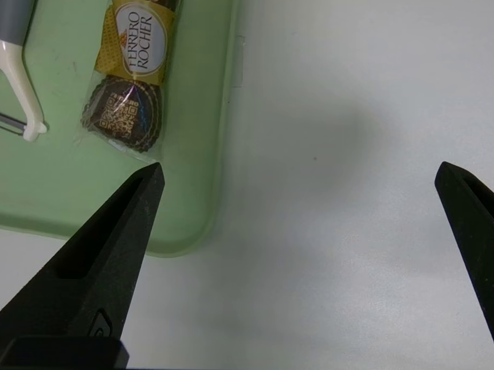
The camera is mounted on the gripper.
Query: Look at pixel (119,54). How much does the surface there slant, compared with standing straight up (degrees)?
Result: roughly 65 degrees
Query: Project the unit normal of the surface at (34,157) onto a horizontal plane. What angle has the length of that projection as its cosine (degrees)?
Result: roughly 90 degrees
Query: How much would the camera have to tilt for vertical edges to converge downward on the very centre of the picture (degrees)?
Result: roughly 13 degrees
